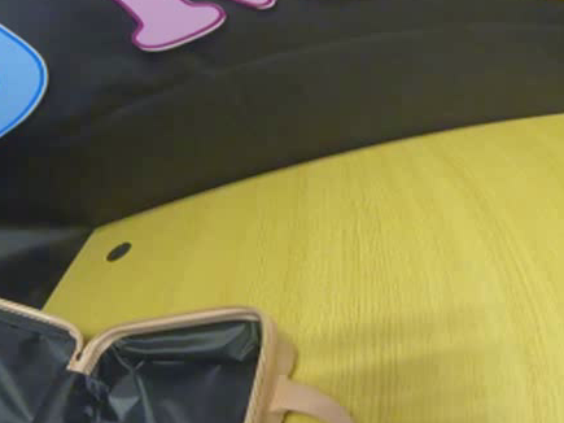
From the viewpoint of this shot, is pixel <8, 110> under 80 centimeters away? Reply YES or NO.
YES
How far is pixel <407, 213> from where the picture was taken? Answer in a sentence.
Along the camera's viewing axis, pixel <407, 213> is 45.4 centimeters out.
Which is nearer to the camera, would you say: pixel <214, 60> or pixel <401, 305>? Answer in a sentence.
Measured from the camera, the closer of pixel <214, 60> and pixel <401, 305> is pixel <401, 305>.
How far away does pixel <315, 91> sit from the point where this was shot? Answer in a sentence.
The depth of pixel <315, 91> is 55.2 centimeters.
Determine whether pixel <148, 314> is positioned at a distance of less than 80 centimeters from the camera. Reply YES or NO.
YES
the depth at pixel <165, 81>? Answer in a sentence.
Pixel <165, 81> has a depth from the camera of 51.4 centimeters.
